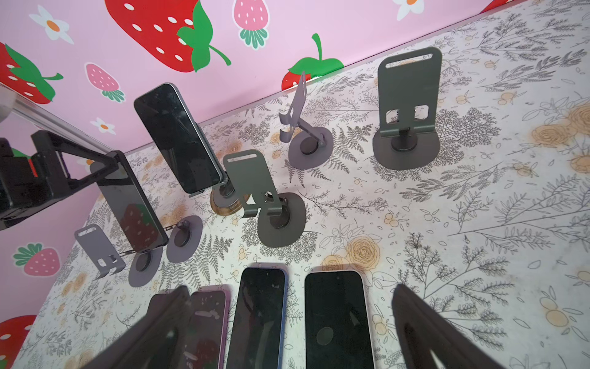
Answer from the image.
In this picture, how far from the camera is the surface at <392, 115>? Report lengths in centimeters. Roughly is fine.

31

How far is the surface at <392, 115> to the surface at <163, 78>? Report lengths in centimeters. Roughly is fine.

51

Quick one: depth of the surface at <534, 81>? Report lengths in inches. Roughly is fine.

10

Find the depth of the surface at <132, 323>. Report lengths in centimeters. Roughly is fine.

35

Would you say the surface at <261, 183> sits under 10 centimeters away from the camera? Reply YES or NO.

NO

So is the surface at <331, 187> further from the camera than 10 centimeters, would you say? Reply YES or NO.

YES

